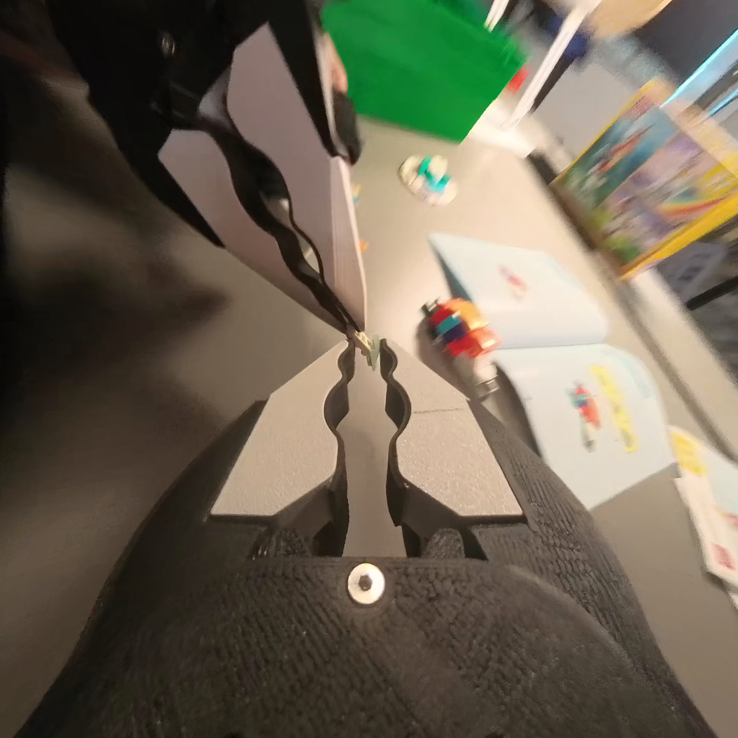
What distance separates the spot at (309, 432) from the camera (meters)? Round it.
~0.08 meters.
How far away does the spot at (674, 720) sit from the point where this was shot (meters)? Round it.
~0.04 meters.
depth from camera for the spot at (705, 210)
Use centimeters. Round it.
~35 centimeters.
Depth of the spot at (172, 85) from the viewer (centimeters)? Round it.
~11 centimeters.
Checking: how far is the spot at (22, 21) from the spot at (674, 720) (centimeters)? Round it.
~29 centimeters.
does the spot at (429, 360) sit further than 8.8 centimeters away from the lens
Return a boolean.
True
